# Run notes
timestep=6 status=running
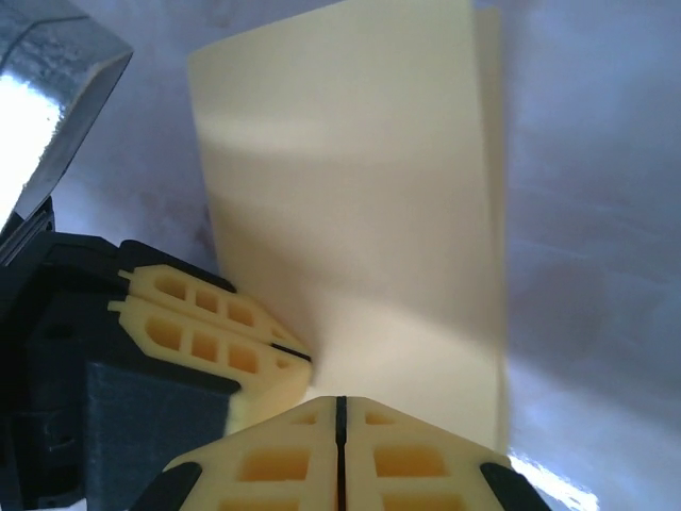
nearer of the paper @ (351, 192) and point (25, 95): point (25, 95)
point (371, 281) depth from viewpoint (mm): 133
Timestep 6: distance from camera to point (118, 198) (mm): 183
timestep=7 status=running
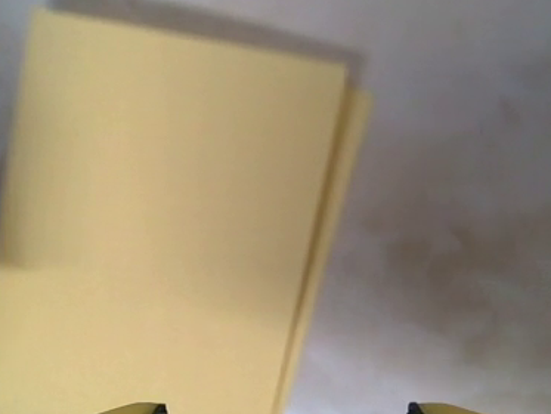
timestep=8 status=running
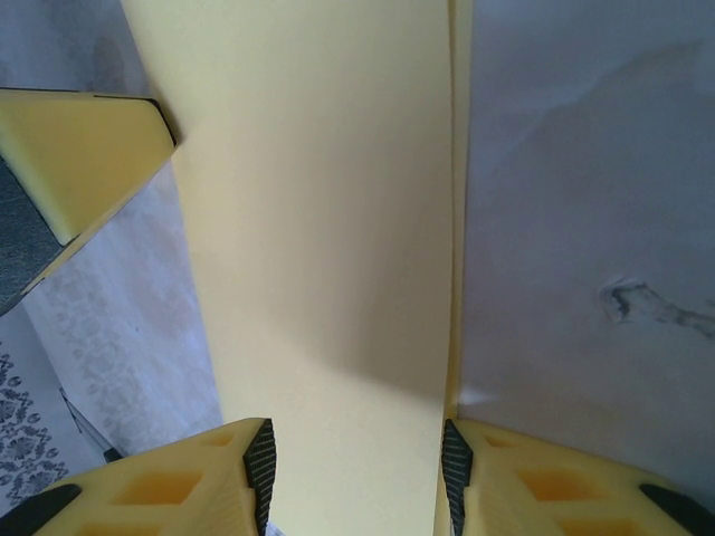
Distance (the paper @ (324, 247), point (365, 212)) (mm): 17
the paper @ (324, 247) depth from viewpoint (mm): 98
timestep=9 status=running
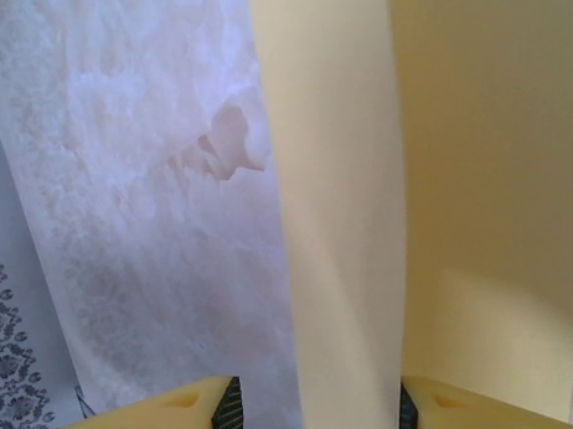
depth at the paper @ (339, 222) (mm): 149
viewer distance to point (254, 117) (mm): 169
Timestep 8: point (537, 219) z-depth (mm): 63
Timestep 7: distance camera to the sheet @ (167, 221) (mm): 149
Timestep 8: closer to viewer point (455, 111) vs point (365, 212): point (455, 111)
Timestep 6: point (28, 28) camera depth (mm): 63
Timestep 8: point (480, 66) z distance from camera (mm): 61
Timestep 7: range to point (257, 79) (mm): 135
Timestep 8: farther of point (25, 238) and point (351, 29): point (25, 238)
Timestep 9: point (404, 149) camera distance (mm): 121
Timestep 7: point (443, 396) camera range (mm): 118
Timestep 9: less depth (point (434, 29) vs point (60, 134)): point (434, 29)
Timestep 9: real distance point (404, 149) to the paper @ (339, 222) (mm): 36
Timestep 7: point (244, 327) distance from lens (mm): 140
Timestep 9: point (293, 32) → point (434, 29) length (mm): 49
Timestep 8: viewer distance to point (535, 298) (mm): 68
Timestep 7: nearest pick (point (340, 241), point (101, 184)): point (340, 241)
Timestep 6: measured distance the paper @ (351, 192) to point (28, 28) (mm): 87
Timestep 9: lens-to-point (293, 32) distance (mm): 142
